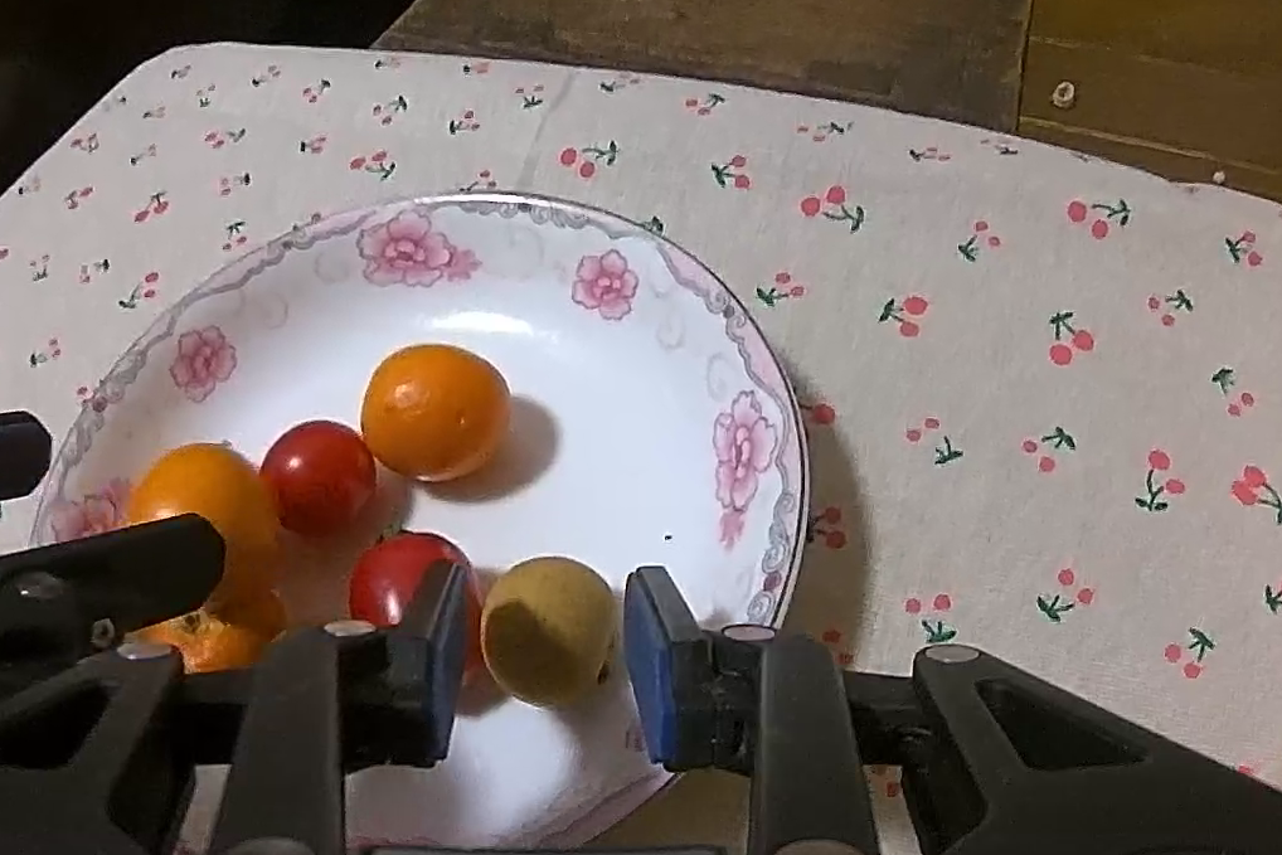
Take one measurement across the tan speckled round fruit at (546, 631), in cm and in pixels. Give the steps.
True size ≈ 2.9 cm
Opposite edges: (529, 701), (564, 558)
Size in the image = √((564 - 529)² + (701 - 558)²) = 147 px
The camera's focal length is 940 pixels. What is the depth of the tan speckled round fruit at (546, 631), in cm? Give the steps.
Distance from the camera = focal length × true size / size in the image = 940 × 2.9 / 147 = 18.5 cm
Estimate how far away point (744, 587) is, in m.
0.177
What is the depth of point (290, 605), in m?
0.220
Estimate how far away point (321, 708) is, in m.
0.081
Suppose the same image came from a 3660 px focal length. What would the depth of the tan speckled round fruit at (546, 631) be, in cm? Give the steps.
Distance from the camera = focal length × true size / size in the image = 3660 × 2.9 / 147 = 72.2 cm
